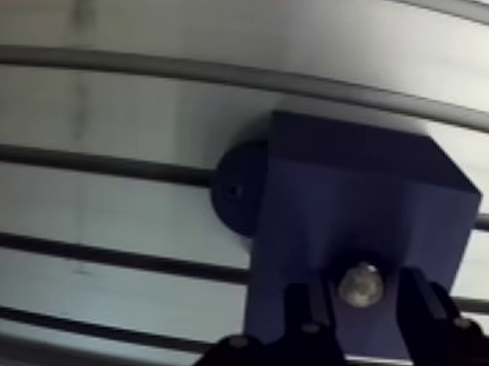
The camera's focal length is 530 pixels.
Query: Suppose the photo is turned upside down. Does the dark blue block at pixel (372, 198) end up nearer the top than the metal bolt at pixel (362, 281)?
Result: No
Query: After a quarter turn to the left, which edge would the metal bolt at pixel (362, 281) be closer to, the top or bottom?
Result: Top
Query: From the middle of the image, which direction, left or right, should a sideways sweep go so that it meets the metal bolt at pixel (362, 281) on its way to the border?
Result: Right
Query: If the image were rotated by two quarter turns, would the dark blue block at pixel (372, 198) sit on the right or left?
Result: Left
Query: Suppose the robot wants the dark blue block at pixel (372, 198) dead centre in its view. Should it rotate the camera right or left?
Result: Right
